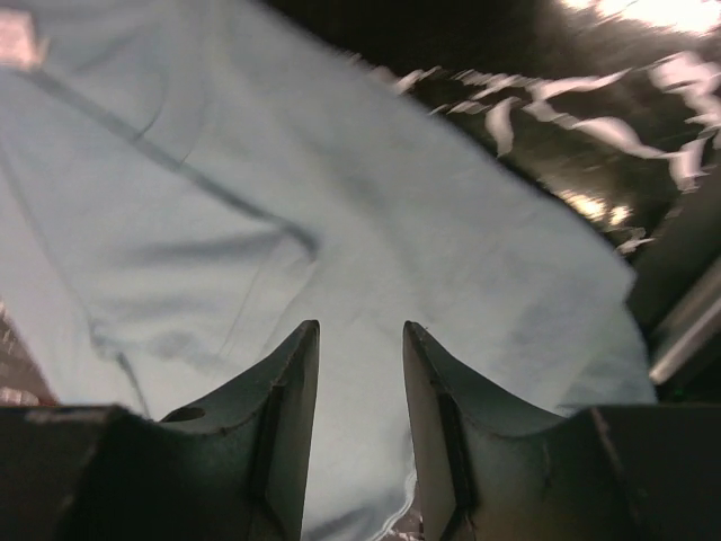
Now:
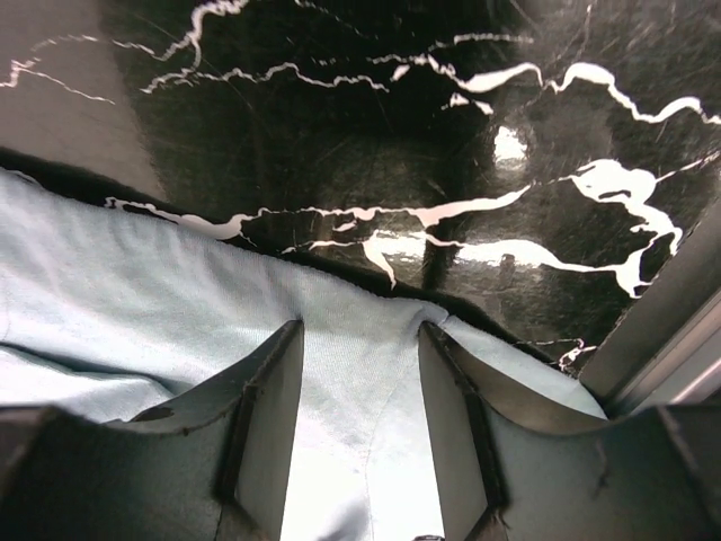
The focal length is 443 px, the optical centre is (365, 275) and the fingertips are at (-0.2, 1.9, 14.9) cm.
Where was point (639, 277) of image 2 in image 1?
[699, 167]
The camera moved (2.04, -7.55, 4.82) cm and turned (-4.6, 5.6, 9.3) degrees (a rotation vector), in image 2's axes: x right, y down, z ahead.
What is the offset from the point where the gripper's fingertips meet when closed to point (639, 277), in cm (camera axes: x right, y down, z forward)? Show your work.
In image 1: (699, 167)
Lens distortion: small
Corrected for the turn = (699, 167) rotated by (4.6, -5.6, -9.3) degrees = (620, 89)
Shift in y = 89 − 277 = -188 px
Pixels from centre = 89 − 275 = -186 px
Depth = (focal length × move down − pixels from centre × move ahead) ÷ shift = (443 × (-7.55) − (-186) × 4.82) ÷ (-188) = (-3344.65 − (-896.52)) ÷ (-188) = -2448.13 ÷ (-188) = 13.0 cm
Right of the camera ≈ 8.2 cm
Down from the camera ≈ 0.1 cm
Offset = (right, down, depth) − fingertips = (8.2, 0.1, 13.0) − (-0.2, 1.9, 14.9) = (8.4, -1.8, -1.9) cm
Between the fingers? no
